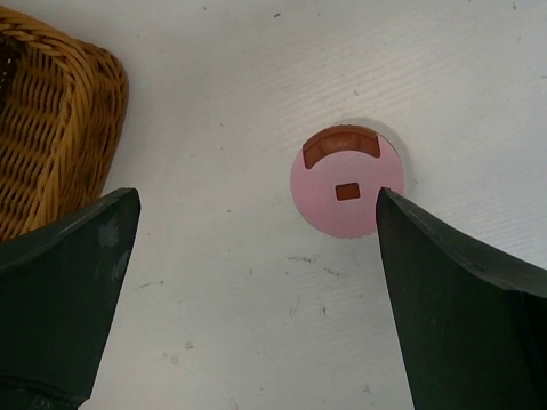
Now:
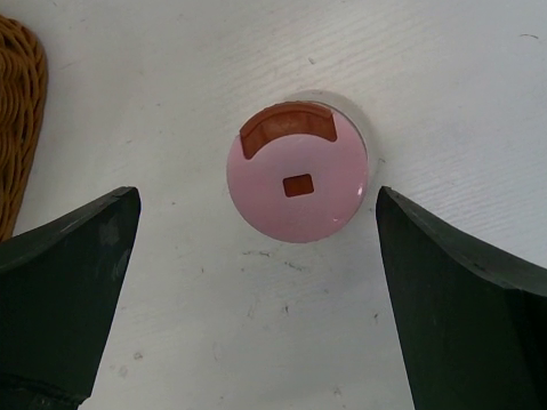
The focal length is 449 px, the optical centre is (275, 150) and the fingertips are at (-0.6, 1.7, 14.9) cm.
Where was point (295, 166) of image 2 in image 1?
[345, 176]
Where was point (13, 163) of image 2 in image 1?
[95, 169]
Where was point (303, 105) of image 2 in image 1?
[353, 128]
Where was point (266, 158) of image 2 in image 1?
[323, 168]
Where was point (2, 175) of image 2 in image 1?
[86, 178]
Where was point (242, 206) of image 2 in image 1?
[302, 206]
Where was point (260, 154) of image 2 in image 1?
[318, 165]
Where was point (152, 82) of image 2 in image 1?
[216, 106]
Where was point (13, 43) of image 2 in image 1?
[104, 68]
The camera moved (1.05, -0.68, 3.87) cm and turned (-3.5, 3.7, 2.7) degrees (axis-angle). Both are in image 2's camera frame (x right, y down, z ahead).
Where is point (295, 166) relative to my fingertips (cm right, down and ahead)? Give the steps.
In image 1: (345, 176)
Lens distortion: small
With the camera's turn undone = (345, 176) rotated by (3.5, -3.7, -2.7) degrees = (316, 146)
Disparity in x = 316 − 295 = 21 px
Pixels from centre = 316 − 275 = 41 px
Depth = (focal length × move right − pixels from centre × move ahead) / disparity = (449 × 1.05 − 41 × 3.87) / 21 = (471.45 − 158.67) / 21 = 312.78 / 21 = 14.9 cm
Right of the camera = (x − centre x) × depth / focal length = (295 − 275) × 14.9 / 449 = 0.7 cm
Down from the camera = (y − centre y) × depth / focal length = (166 − 150) × 14.9 / 449 = 0.5 cm
From the fingertips = (right, down, depth) − fingertips = (0.7, 0.5, 14.9) − (-0.6, 1.7, 14.9) = (1.3, -1.2, 0.0) cm
Between the fingers? maybe
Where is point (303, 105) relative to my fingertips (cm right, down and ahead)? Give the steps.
In image 1: (353, 128)
Lens distortion: small
With the camera's turn undone = (353, 128) rotated by (3.5, -3.7, -2.7) degrees = (322, 98)
Disparity in x = 322 − 303 = 19 px
Pixels from centre = 322 − 275 = 47 px
Depth = (focal length × move right − pixels from centre × move ahead) / disparity = (449 × 1.05 − 47 × 3.87) / 19 = (471.45 − 181.89) / 19 = 289.56 / 19 = 15.2 cm
Right of the camera = (x − centre x) × depth / focal length = (303 − 275) × 15.2 / 449 = 0.9 cm
Down from the camera = (y − centre y) × depth / focal length = (105 − 150) × 15.2 / 449 = -1.5 cm
From the fingertips = (right, down, depth) − fingertips = (0.9, -1.5, 15.2) − (-0.6, 1.7, 14.9) = (1.5, -3.2, 0.3) cm
Between the fingers? no
